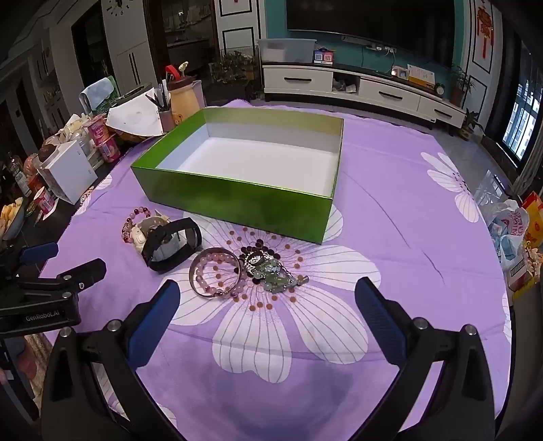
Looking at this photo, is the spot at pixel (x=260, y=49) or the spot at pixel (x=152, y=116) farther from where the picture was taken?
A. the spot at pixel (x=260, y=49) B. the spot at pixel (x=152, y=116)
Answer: A
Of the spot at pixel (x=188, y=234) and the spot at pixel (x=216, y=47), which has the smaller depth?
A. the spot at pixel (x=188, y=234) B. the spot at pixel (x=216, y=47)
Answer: A
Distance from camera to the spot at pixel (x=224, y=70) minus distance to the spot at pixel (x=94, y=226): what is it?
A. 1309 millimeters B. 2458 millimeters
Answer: A
